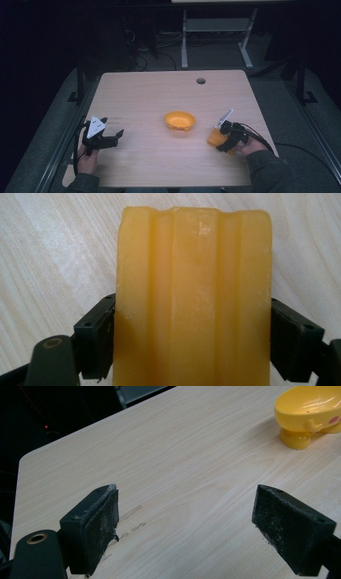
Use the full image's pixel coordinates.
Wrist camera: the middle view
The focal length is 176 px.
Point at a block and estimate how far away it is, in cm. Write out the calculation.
Position in the image: (193, 297)
Opposite edges: (116, 296), (270, 299)
Size in pixels = sqrt((270 - 116)^2 + (299 - 296)^2) = 154 px
Physical size: about 6.7 cm
Depth = focal length * physical size / size in pixels = 176 * 6.7 / 154 = 7.7 cm
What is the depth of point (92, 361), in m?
0.066
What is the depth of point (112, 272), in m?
0.111
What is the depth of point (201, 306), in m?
0.074
